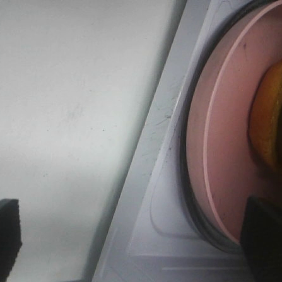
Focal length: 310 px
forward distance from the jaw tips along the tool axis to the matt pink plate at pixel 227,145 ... 141 mm
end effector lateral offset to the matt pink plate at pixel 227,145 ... right: 83 mm
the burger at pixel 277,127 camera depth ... 244 mm
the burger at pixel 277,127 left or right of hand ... right
